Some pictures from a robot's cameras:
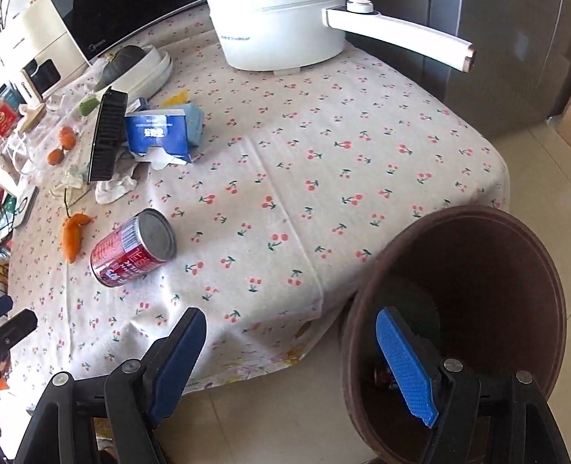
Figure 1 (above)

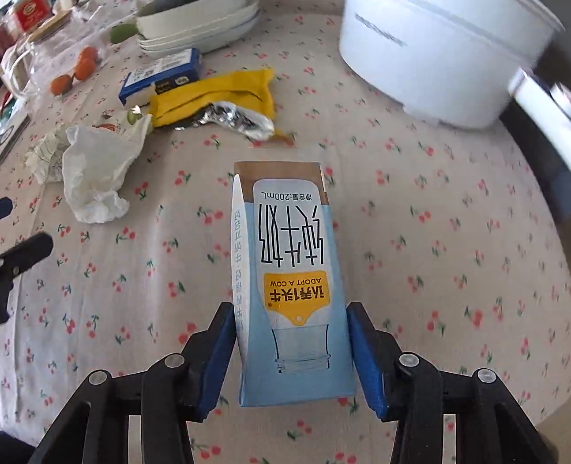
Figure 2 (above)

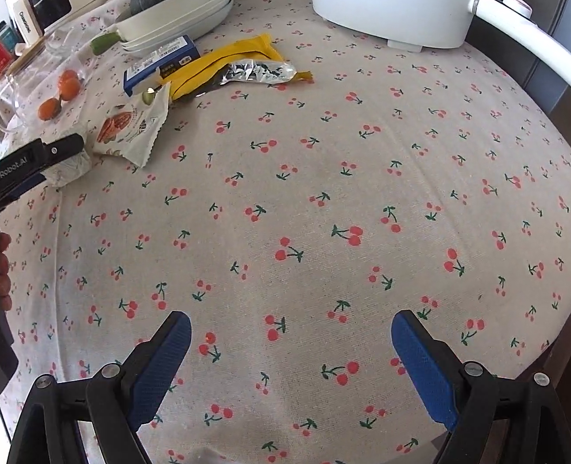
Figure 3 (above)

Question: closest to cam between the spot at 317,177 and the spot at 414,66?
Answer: spot at 317,177

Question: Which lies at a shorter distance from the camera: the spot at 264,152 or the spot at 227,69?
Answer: spot at 264,152

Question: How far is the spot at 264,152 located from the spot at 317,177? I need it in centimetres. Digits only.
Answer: 4.2

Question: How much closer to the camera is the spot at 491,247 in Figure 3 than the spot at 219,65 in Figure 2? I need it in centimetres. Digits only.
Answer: 12.6

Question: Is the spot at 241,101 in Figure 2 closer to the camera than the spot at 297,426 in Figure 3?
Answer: nope

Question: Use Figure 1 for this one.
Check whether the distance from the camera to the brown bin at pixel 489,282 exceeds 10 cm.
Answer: yep

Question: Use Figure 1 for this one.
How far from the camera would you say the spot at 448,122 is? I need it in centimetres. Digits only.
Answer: 27.2

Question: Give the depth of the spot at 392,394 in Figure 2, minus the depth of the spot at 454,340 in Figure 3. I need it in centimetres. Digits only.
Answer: -5.4

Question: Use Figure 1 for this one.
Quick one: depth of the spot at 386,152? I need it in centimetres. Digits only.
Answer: 26.1

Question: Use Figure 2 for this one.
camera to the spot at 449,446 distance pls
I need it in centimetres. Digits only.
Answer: 11.0

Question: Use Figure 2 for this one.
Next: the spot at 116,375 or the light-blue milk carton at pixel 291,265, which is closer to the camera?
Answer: light-blue milk carton at pixel 291,265

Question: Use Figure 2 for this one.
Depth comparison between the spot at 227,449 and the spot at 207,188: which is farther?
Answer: spot at 207,188

